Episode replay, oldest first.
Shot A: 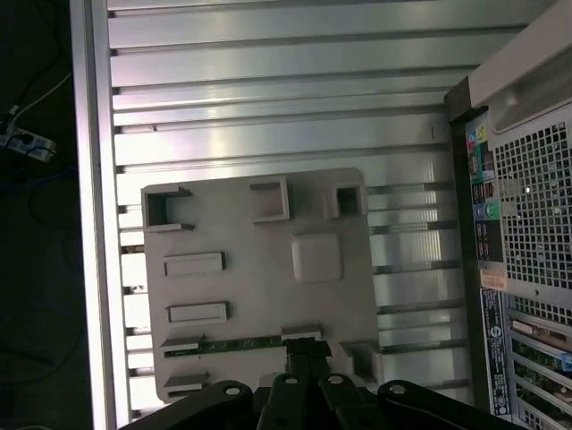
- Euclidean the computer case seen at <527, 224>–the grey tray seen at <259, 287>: 230 millimeters
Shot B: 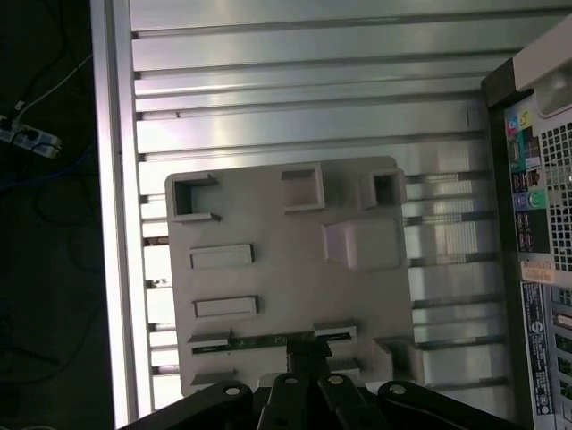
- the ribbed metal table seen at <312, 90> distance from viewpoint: 342 millimeters
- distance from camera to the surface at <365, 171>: 332 millimeters
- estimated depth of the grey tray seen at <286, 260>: 326 millimeters
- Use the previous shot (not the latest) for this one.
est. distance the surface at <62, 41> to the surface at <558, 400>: 1512 millimeters
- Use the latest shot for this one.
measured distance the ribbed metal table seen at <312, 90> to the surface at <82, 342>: 1141 millimeters
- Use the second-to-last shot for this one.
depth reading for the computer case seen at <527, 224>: 267 millimeters
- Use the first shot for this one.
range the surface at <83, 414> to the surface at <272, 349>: 1129 millimeters
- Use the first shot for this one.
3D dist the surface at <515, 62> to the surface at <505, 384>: 285 millimeters
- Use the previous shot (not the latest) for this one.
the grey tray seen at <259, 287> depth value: 341 millimeters
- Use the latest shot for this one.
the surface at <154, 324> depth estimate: 332 millimeters
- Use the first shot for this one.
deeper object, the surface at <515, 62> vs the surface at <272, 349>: the surface at <272, 349>
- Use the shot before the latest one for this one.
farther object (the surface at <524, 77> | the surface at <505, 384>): the surface at <505, 384>
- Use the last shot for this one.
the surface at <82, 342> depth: 1114 millimeters
